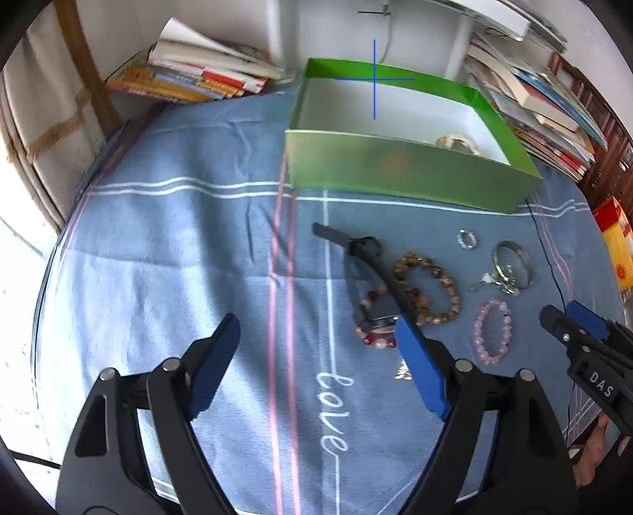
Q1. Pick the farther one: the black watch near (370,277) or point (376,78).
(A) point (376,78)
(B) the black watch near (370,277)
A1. A

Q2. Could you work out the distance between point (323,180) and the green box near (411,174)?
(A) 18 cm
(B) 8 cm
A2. B

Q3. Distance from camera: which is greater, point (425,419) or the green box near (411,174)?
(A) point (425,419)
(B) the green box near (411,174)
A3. B

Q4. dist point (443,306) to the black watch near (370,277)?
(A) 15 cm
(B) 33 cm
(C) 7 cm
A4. C

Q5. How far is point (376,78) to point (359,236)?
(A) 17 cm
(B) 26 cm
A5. B

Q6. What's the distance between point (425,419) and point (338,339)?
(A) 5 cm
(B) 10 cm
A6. B

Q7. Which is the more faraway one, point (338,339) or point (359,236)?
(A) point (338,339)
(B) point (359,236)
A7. B

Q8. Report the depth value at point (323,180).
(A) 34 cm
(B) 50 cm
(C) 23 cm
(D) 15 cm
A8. C

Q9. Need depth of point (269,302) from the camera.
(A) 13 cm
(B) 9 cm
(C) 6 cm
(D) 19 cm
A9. D

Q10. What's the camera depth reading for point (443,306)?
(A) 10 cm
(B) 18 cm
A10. B

